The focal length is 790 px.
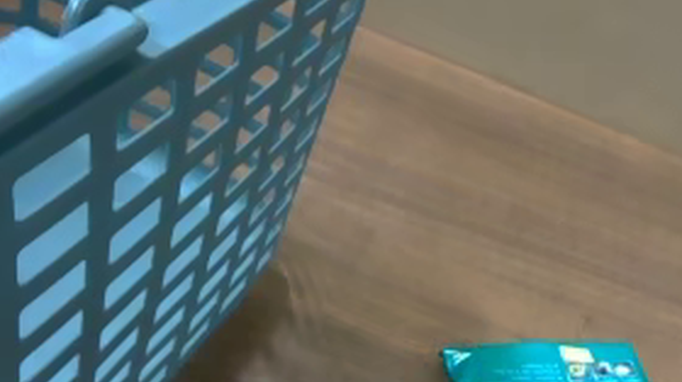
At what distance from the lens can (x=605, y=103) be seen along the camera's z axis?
752mm

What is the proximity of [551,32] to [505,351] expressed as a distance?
1.214 feet

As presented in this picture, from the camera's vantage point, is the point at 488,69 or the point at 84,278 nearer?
the point at 84,278

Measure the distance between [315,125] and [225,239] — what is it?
0.255 feet

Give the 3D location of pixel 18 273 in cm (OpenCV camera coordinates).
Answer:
(-8.7, 2.4, 23.5)

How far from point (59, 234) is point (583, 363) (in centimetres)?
34.5

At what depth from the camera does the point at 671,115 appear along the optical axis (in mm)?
734

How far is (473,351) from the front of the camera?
1.557 ft

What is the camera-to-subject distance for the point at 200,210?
12.96 inches

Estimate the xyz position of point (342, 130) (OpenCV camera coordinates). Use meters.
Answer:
(0.004, -0.048, 0.660)

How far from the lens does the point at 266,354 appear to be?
1.536ft

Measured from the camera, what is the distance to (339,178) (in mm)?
608

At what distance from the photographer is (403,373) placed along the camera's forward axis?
1.556 feet

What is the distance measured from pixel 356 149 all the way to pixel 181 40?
0.441 m

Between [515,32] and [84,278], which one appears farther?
[515,32]

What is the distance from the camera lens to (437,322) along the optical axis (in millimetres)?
512

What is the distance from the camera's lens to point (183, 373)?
448 millimetres

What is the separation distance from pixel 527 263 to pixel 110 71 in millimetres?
434

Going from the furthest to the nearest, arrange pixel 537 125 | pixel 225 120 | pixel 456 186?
pixel 537 125 > pixel 456 186 > pixel 225 120

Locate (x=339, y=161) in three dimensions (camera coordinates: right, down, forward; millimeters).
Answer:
(1, -22, 624)

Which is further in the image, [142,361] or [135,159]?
[142,361]

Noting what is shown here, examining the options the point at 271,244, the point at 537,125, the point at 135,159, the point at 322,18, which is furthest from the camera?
the point at 537,125

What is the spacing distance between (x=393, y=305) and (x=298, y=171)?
14.1 cm
